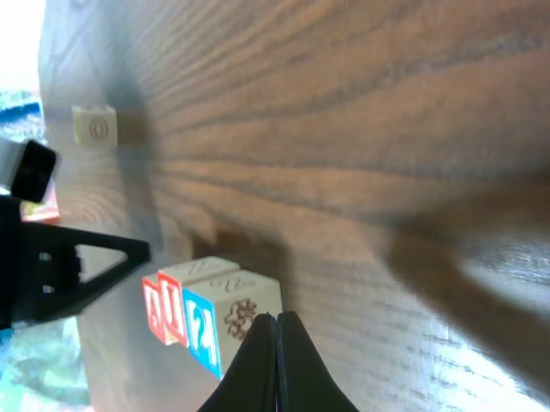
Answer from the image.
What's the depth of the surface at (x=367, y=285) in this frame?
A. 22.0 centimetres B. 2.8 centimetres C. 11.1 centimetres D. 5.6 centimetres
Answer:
C
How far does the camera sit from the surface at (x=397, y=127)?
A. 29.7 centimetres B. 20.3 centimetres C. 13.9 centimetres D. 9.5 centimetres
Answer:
D
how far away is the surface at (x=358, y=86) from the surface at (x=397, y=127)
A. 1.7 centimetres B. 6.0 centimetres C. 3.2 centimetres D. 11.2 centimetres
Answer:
A
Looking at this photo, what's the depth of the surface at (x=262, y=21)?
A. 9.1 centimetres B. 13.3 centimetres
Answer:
B
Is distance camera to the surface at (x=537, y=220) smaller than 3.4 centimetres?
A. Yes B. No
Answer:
B
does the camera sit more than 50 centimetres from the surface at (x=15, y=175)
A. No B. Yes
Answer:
A
